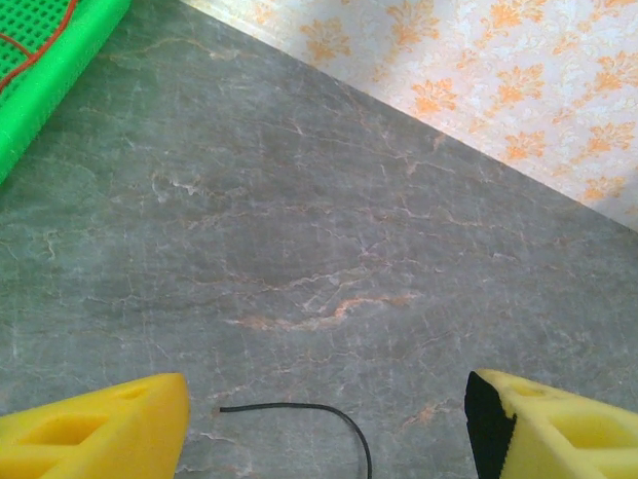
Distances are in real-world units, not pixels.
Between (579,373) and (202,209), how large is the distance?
0.429 metres

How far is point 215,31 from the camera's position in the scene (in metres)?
0.429

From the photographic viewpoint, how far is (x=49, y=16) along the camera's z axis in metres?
0.347

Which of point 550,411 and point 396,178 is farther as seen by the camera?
point 396,178

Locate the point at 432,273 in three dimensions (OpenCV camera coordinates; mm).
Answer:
(114, 35, 409)

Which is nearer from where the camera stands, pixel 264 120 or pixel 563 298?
pixel 264 120

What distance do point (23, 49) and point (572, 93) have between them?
0.533 metres

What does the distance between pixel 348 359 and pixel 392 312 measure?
6.5cm

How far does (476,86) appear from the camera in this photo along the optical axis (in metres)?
0.460

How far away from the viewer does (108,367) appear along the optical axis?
10.27 inches

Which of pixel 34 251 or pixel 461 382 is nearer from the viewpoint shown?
pixel 34 251

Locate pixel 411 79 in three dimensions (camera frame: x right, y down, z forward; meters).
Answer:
(0.107, -0.184, 0.466)

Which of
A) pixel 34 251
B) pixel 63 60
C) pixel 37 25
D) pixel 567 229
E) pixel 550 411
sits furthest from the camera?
pixel 567 229

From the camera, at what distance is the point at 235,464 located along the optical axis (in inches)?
10.53

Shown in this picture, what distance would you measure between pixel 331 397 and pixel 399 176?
249 millimetres

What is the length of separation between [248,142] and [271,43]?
14.6 cm

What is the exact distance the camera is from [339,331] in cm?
34.0

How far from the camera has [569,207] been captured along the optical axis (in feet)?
1.861

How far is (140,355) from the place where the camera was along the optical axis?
0.271 metres

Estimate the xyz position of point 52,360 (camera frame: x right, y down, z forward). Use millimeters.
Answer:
(-167, 76, 250)

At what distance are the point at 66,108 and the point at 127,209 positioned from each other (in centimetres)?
10.1

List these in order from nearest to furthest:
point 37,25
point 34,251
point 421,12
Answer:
point 34,251 → point 37,25 → point 421,12

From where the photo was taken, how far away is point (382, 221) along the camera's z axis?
412 millimetres
